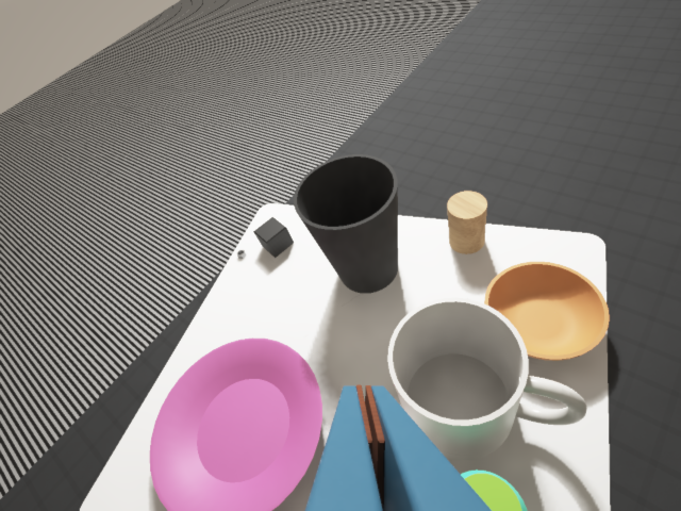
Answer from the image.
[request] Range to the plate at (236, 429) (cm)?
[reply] Its depth is about 33.9 cm.
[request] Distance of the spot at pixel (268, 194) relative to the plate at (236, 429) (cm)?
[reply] Just about 176.1 cm.
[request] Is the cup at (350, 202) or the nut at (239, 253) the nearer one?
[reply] That's the cup.
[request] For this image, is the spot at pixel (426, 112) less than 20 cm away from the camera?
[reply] Nope.
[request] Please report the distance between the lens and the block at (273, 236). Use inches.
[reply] The block at (273, 236) sits about 17.2 in away.
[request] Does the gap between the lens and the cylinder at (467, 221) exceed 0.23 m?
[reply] Yep.
